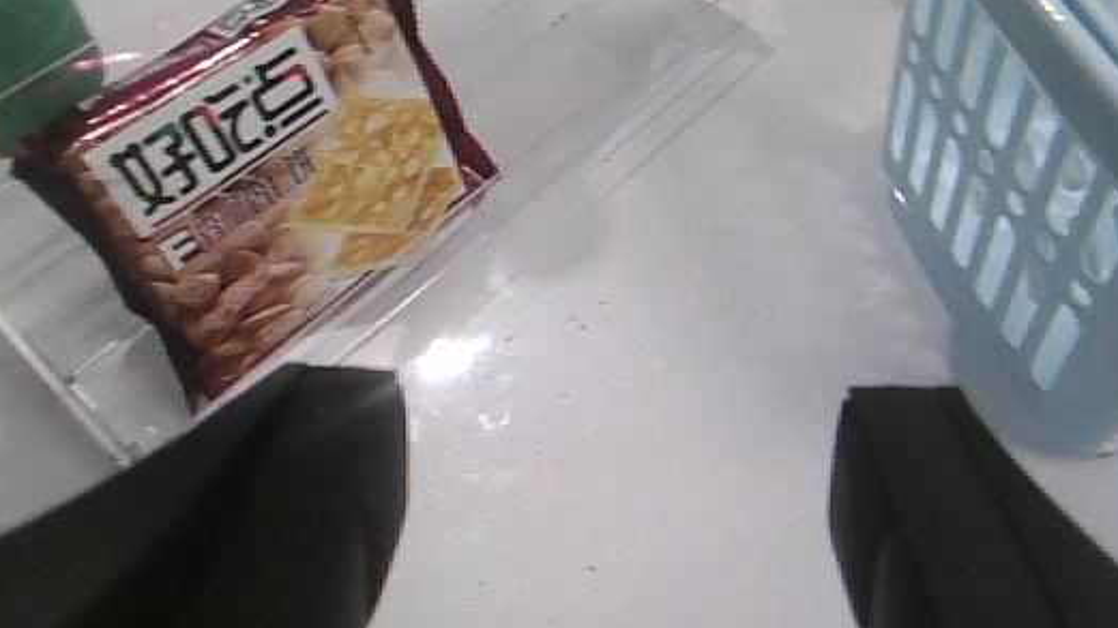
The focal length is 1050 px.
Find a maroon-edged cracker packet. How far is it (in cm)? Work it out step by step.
Location: (292, 155)
Opposite edges: (113, 275), (429, 56)
Apparent span = sqrt((429 - 113)^2 + (275 - 56)^2) = 384 px
Physical span: about 13.7 cm
Distance from the camera = focal length * physical span / apparent span = 1050 * 13.7 / 384 = 37.5 cm
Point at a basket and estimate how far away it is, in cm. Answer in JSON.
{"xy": [1101, 136], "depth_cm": 26.1}
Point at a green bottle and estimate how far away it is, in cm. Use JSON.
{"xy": [16, 26], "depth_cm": 33.1}
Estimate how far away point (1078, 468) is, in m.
0.394
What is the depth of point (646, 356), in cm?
42.4
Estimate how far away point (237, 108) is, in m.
0.355
